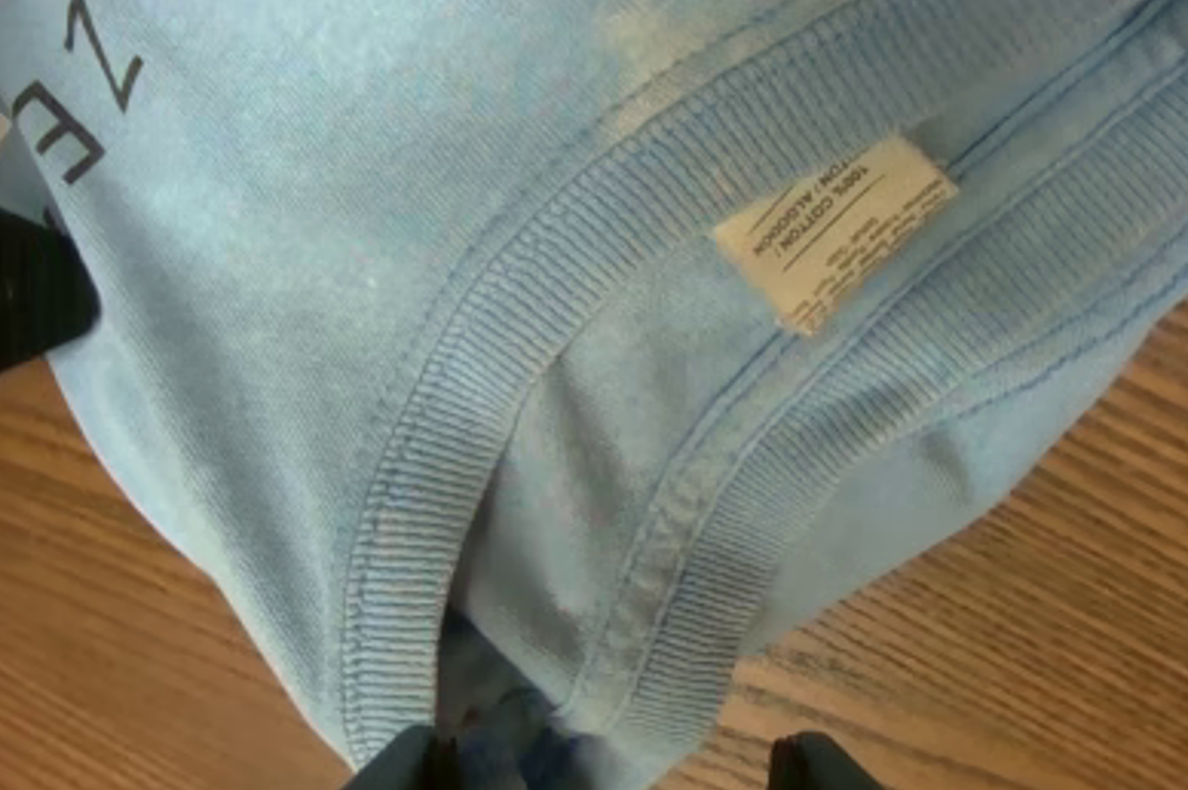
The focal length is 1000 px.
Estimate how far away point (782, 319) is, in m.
0.136
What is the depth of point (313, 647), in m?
0.163
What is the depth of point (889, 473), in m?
0.152
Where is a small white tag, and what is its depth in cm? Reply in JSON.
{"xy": [819, 234], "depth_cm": 13.1}
